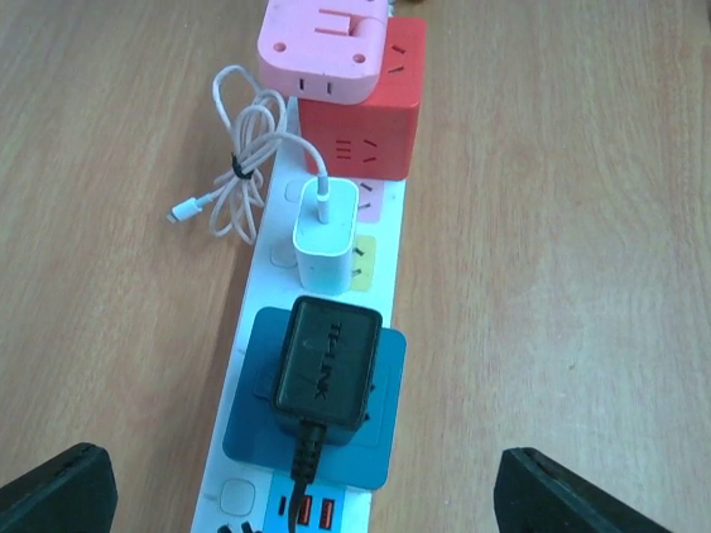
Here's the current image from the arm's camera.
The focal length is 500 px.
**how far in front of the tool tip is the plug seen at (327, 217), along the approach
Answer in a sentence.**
The forward distance from the fingertips along the gripper's pointing direction to the plug seen at (327, 217) is 14.6 centimeters.

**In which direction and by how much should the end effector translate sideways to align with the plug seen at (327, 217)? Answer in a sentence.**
I need to move sideways to line up with the plug seen at (327, 217), and the move is 0.8 centimeters to the right.

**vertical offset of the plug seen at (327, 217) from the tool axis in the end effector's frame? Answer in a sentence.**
To line the gripper up with the plug seen at (327, 217) in its own frame, it must move 0.8 centimeters up.

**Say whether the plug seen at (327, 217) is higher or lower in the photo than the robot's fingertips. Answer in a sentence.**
The plug seen at (327, 217) is higher in the photo.

